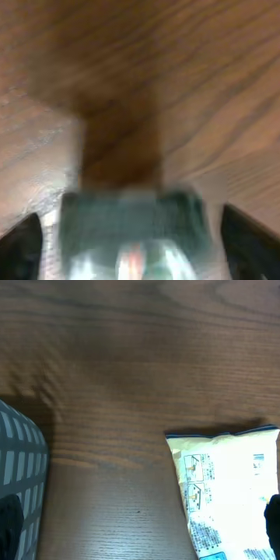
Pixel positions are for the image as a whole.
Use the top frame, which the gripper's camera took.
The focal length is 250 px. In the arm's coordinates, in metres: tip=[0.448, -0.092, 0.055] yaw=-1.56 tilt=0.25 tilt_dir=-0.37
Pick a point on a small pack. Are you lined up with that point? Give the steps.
Small pack: at (131, 222)
Where the gripper would land: (116, 174)
Error right in the picture ≈ 0.008 m
Error up in the picture ≈ -0.023 m
Picture right, in the arm's axes = (cos(yaw), sin(yaw)) = (cos(-1.56), sin(-1.56)) = (0.011, -1.000)
Picture up, in the arm's axes = (-sin(yaw), cos(yaw)) = (1.000, 0.011)
Move = error right × picture right + error up × picture up = 0.008 × (0.011, -1.000) + (-0.023) × (1.000, 0.011) = (-0.023, -0.008) m
Target = tip + move = (0.448, -0.092) + (-0.023, -0.008) = (0.425, -0.100) m
Distance to move = √((-0.023)² + (-0.008)²) = 0.024 m
Lined up (within 0.02 m)? 0.024 ≥ 0.02, so no
